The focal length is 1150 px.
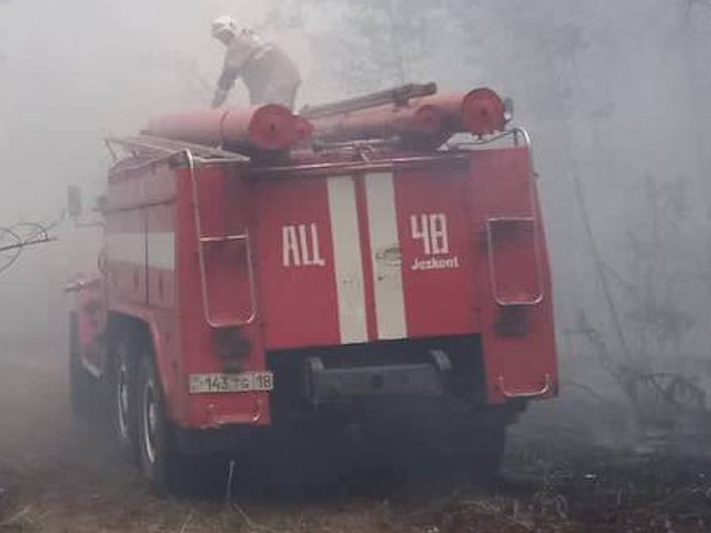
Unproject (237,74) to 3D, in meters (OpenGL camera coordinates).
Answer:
(-1.04, 1.70, -10.11)

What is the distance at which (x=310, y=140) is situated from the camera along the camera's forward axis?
7.65m

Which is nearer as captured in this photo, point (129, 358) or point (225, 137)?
point (225, 137)

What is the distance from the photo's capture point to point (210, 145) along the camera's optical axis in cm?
783

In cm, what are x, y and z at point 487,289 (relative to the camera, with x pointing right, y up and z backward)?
(84, -15, -768)

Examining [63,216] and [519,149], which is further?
[63,216]

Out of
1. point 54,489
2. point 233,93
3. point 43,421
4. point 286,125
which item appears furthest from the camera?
point 233,93

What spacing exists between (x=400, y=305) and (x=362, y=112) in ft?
5.00

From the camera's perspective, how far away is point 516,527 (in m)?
7.10

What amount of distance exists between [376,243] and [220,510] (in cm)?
208

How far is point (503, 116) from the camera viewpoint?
739 centimetres

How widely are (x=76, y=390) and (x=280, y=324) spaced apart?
17.8 ft

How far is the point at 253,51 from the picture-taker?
32.6 ft

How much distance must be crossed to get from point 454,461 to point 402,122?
8.39 ft

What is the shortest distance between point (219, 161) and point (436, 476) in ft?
9.46

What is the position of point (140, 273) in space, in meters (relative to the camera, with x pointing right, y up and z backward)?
(-1.62, -0.06, -8.53)

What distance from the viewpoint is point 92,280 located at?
10.8 m

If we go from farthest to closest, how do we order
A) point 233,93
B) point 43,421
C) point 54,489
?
point 233,93 → point 43,421 → point 54,489

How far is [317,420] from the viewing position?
7.84 m

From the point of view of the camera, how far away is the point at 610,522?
23.6ft

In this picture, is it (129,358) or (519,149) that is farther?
(129,358)

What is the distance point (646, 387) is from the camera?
14.5 metres

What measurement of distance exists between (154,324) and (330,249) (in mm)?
1432
